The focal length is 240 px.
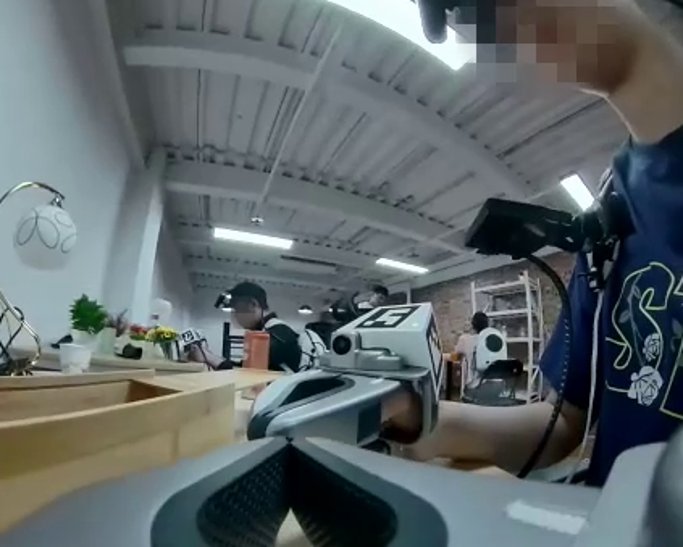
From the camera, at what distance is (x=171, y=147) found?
2691 mm

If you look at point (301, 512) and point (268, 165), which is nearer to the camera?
point (301, 512)

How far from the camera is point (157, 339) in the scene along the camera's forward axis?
99.0 centimetres

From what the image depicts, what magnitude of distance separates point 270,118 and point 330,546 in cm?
333.5

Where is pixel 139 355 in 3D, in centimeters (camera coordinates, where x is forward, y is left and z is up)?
(84.9, 94.4, -35.9)

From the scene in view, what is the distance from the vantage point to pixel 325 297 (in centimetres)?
584.0

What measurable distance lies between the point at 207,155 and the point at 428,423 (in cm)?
382.7

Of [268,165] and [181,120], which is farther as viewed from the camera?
[268,165]

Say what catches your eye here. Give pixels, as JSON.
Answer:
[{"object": "box", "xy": [54, 433]}]

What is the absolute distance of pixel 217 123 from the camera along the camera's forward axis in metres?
2.565

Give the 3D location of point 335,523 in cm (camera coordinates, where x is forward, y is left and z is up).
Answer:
(6.3, -0.3, -9.2)

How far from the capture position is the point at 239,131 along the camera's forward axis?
2750 mm

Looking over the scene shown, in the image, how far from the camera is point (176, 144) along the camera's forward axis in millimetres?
2671

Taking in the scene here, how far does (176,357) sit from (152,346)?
0.182 meters

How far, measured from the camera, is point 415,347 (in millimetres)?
185

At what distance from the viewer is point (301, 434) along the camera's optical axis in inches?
3.82

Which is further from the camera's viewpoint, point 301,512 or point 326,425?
point 326,425

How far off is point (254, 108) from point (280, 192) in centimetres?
121.9
